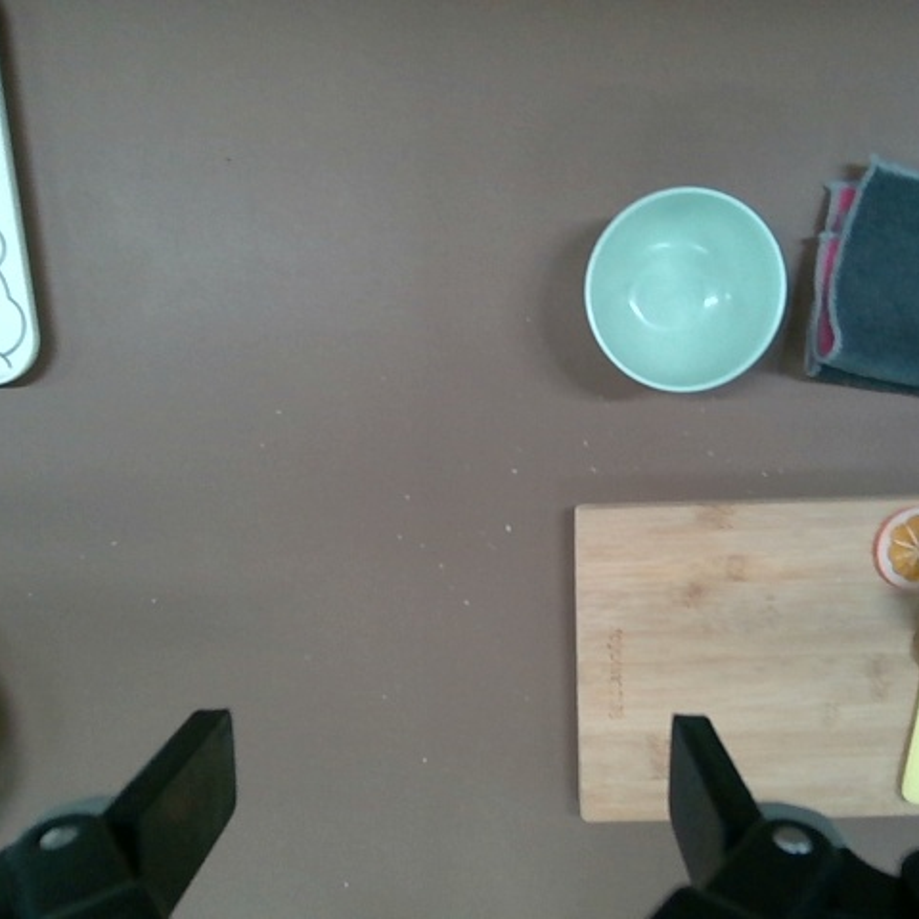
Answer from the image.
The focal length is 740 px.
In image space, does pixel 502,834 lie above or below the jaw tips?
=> In the shot, pixel 502,834 is below the jaw tips.
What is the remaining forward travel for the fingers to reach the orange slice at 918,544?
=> Around 0.333 m to go.
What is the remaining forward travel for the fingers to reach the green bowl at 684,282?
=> Around 0.334 m to go.
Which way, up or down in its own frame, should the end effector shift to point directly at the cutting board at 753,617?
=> It's down.
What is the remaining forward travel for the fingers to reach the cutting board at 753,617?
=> Around 0.343 m to go.
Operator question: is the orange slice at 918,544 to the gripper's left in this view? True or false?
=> false
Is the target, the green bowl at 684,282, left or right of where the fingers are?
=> My answer: right.
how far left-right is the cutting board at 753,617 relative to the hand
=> It's 0.185 m right.
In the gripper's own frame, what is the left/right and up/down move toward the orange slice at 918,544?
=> It's 0.293 m right and 0.035 m down.
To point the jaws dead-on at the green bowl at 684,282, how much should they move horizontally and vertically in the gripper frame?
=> It's 0.128 m right and 0.139 m up.
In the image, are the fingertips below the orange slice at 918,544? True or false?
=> True.
